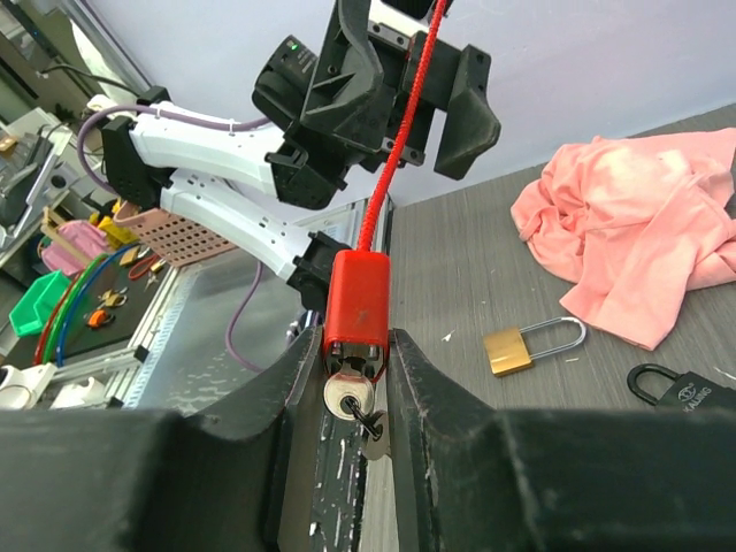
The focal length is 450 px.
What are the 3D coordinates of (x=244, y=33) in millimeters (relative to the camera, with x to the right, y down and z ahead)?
(-187, -395, 715)

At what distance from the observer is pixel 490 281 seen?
63.3 centimetres

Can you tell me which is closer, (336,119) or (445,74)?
(336,119)

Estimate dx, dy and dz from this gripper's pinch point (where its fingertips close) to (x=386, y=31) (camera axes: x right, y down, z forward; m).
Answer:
(0.021, -0.202, 0.182)

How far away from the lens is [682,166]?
52.7 centimetres

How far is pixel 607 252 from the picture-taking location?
20.58 inches

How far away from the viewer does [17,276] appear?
351.1cm

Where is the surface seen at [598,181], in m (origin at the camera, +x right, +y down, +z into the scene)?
(0.296, -0.125, 0.561)

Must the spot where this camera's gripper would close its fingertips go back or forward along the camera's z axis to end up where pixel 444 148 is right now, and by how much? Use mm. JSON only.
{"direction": "forward", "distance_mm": 172}

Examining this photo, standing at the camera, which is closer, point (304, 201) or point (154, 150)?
point (304, 201)

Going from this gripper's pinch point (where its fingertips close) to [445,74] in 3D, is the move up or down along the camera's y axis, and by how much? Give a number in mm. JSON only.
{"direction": "up", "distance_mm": 173}

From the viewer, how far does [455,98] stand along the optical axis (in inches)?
12.66

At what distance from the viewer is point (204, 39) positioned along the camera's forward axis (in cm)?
72.9

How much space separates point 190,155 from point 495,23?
0.49 m

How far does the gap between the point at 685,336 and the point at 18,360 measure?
4.709 ft

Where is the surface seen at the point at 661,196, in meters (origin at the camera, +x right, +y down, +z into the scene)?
(0.334, -0.095, 0.498)

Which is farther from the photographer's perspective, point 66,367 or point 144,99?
point 66,367

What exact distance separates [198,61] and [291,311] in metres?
0.45

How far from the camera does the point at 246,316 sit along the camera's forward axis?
0.84 meters

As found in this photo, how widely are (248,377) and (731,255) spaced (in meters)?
0.65

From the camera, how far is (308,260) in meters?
0.60

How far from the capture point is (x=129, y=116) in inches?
19.55

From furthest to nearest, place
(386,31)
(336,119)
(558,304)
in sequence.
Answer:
(558,304) → (386,31) → (336,119)

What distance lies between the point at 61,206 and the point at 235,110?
146.30 inches

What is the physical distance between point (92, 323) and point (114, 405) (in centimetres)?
40.1

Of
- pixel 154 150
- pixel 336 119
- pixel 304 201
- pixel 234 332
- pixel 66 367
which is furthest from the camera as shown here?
pixel 66 367

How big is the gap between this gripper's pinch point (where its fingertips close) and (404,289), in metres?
0.56
